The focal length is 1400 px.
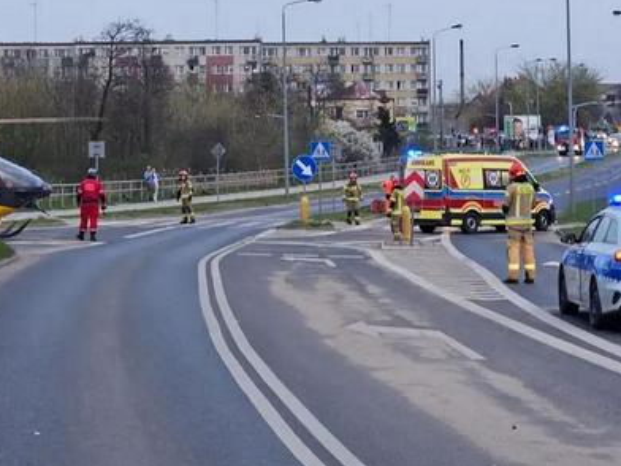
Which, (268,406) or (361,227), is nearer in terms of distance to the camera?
(268,406)

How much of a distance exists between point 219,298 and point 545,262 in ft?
35.7

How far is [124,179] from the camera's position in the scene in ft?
245

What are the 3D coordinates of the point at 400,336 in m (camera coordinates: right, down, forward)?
(1.06, 1.23, 16.59)

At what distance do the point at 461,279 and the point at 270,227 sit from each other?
23.3 m

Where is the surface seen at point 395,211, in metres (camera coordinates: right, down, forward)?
(2.15, -0.54, 35.43)

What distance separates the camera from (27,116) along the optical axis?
249ft

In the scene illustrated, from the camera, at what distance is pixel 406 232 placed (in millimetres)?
35034

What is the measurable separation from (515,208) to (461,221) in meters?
20.7

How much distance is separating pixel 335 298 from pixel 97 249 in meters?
14.0

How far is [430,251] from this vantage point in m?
33.7

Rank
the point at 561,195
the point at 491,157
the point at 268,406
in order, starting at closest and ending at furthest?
the point at 268,406 < the point at 491,157 < the point at 561,195

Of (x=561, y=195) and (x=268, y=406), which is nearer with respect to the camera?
(x=268, y=406)

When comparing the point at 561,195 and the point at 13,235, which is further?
the point at 561,195

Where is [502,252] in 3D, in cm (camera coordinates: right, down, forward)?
(460, 47, 3341)

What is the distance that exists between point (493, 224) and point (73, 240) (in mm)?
13349

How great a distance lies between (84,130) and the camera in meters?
78.0

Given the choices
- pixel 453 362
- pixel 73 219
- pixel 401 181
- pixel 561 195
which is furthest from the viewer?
pixel 561 195

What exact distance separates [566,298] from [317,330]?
12.8ft

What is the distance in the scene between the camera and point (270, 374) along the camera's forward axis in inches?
525

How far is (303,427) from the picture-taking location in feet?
34.5

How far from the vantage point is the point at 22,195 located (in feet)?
115

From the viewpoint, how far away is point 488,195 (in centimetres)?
4329
